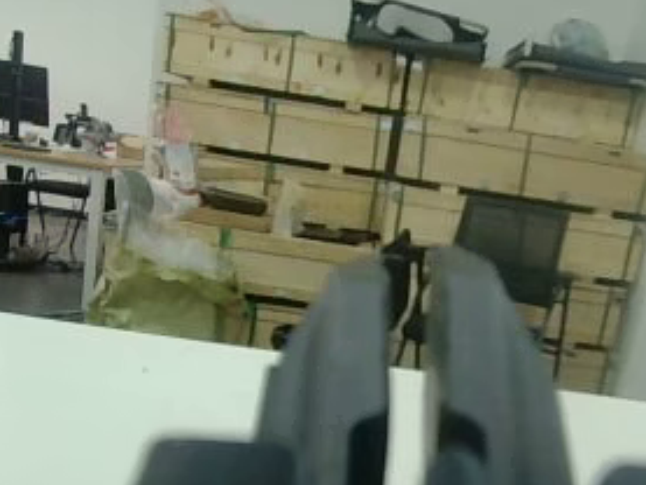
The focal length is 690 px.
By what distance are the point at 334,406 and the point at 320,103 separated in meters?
2.88

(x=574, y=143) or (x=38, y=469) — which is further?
(x=574, y=143)

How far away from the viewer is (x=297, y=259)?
9.449 feet

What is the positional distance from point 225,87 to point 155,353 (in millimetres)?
2464

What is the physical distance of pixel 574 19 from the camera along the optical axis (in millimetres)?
2791

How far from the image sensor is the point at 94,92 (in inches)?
190.60

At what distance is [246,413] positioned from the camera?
518mm

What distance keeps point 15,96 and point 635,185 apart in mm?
3020

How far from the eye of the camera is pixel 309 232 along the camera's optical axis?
9.688 feet

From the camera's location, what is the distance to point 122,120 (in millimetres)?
4818

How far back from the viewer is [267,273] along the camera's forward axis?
2885mm

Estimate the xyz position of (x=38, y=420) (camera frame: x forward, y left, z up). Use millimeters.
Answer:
(464, 185, -118)

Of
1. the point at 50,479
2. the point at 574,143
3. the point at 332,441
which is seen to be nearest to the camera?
the point at 332,441

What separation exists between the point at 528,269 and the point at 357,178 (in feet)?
2.69

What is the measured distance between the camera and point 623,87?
2.65m

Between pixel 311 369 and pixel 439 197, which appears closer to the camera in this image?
pixel 311 369

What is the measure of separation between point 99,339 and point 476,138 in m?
2.29

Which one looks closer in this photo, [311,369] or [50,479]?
[311,369]

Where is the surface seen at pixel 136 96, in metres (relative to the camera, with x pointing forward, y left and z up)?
(4.809, 1.200, 0.934)

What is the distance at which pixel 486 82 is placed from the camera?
108.01 inches

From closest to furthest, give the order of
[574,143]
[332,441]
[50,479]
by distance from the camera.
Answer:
1. [332,441]
2. [50,479]
3. [574,143]

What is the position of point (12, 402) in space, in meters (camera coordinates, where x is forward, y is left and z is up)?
(0.488, 0.211, -0.111)

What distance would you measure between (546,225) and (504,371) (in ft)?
8.20
